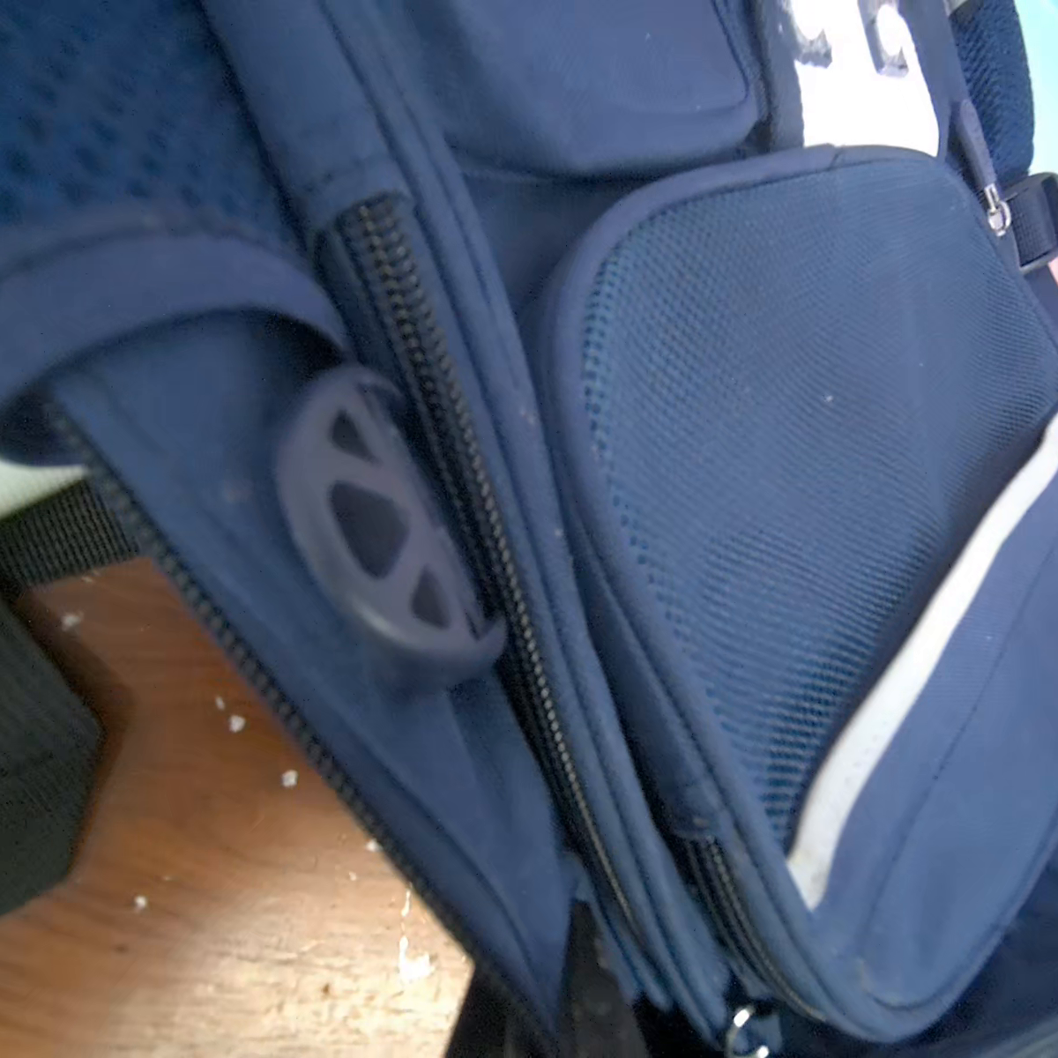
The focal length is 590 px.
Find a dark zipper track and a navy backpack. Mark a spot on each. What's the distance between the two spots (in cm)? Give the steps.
Dark zipper track: pixel (376, 244), depth ≈ 6.6 cm
Navy backpack: pixel (588, 416), depth ≈ 8.4 cm
Offset in the image plane ≈ 2.9 cm
Depth offset = 8.4 − 6.6 = 1.8 cm
Distance = √(offset in the image plane² + depth offset²) = √(2.9² + 1.8²) = 3.4 cm
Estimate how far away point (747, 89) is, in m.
0.123
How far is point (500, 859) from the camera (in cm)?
7.3
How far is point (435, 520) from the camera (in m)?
0.073
